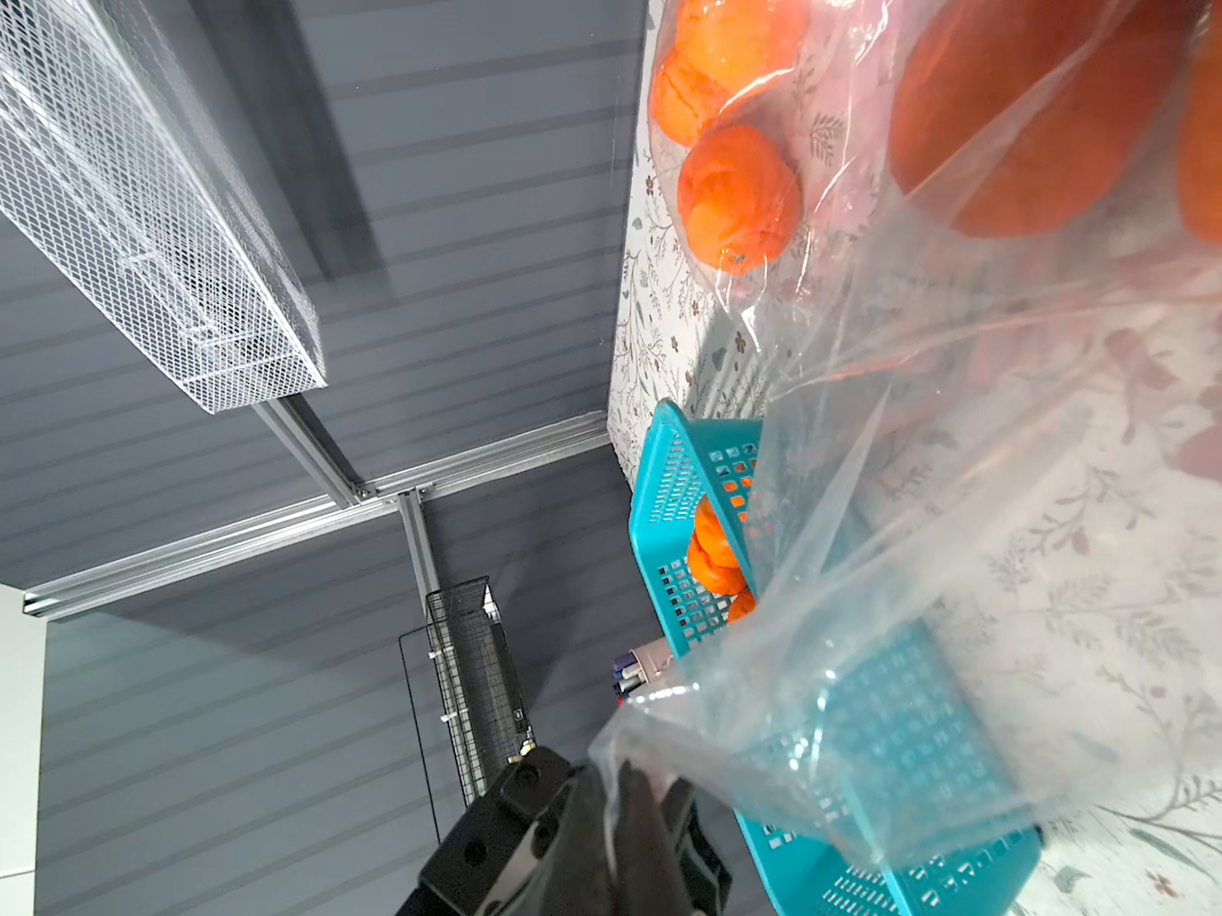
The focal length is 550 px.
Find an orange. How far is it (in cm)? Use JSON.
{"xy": [740, 203], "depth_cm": 32.1}
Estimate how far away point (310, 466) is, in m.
0.790
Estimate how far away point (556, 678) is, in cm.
85.5
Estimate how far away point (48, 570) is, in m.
0.799
